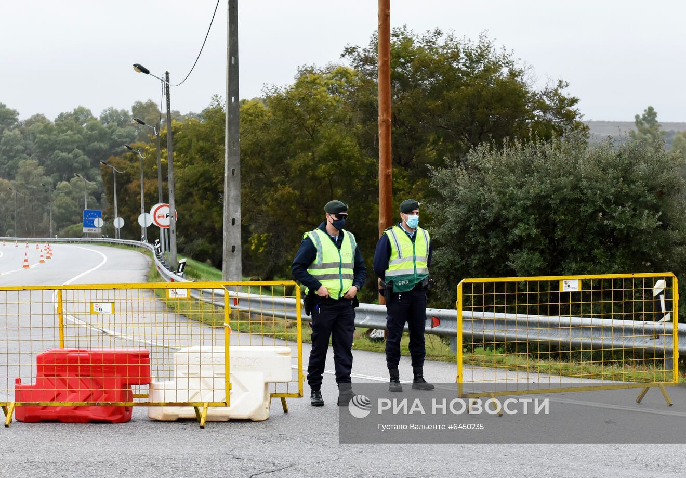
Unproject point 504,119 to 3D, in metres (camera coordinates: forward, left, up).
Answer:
(37.25, -6.84, 5.07)

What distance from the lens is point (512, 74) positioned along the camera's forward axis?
38866mm

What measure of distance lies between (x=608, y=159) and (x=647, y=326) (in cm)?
1331

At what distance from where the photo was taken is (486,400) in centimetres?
828

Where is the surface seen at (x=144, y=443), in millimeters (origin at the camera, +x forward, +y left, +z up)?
(6818, 1546, -1597)

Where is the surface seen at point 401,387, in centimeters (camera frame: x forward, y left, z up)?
(905, -61, -154)

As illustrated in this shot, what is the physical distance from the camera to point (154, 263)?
137ft

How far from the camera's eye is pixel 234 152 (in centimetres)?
1825

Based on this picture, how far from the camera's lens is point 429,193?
3753 centimetres

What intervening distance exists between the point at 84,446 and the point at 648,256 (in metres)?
18.4

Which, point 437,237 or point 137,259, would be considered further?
point 137,259

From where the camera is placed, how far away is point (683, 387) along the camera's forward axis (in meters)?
9.26

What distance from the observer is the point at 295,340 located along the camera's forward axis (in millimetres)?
14579

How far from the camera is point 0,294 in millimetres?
24352

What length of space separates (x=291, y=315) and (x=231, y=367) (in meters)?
8.17

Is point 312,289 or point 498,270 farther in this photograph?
point 498,270

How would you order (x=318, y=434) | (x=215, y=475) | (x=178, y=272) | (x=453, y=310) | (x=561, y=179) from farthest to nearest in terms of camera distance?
(x=178, y=272)
(x=561, y=179)
(x=453, y=310)
(x=318, y=434)
(x=215, y=475)

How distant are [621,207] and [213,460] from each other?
16.7 meters

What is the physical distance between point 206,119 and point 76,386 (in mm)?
58245

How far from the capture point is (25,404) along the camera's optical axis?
7.68m

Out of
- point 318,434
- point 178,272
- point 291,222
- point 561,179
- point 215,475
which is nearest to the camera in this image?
point 215,475

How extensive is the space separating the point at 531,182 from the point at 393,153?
733 inches

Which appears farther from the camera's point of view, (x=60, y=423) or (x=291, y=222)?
(x=291, y=222)
